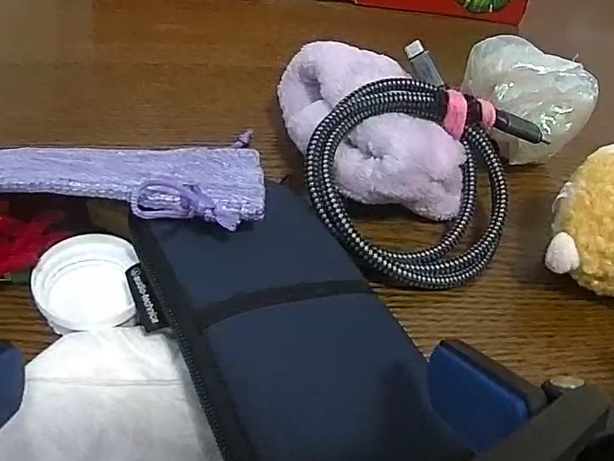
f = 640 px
Query: If motion from the dark navy pouch at pixel column 313, row 391's position to the white lid at pixel column 82, row 291's position continued one more equal step, would it end up to the right or left of the white lid at pixel column 82, row 291?
Result: left
Query: Measuring distance in pixels from the image's bottom edge, which of the dark navy pouch at pixel column 313, row 391 or the white lid at pixel column 82, row 291 is farther?
Result: the white lid
Query: If paint floods the photo upward from the bottom, does the white lid at pixel column 82, row 291 stay clear of it longer than the dark navy pouch at pixel column 313, row 391?
Result: yes
Query: With the camera turned upside down around its lens axis, which side of the white lid at pixel column 82, row 291 would the dark navy pouch at pixel column 313, row 391 be on, right or left?
Result: left
